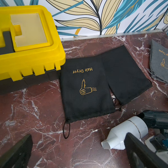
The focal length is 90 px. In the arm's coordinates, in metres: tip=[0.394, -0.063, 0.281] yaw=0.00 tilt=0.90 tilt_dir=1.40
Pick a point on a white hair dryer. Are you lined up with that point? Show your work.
White hair dryer: pixel (132, 129)
Going straight down, the gripper lands at: (62, 130)
Offset right in the picture: about 0.216 m
Offset up in the picture: about 0.002 m
Picture right, in the arm's axes = (cos(yaw), sin(yaw)) = (cos(0.00), sin(0.00)) = (1.000, 0.000)
Picture up, in the arm's axes = (-sin(yaw), cos(yaw)) = (0.000, 1.000)
Move = offset right * picture right + offset up * picture up = 0.216 * (1.000, 0.000) + 0.002 * (0.000, 1.000) = (0.216, 0.002) m
Goal = tip + move = (0.394, -0.063) + (0.216, 0.002) = (0.610, -0.061) m
Length of the move = sqrt(0.216^2 + 0.002^2) = 0.216 m
Lined up (within 0.02 m)? 0.216 >= 0.02, so no
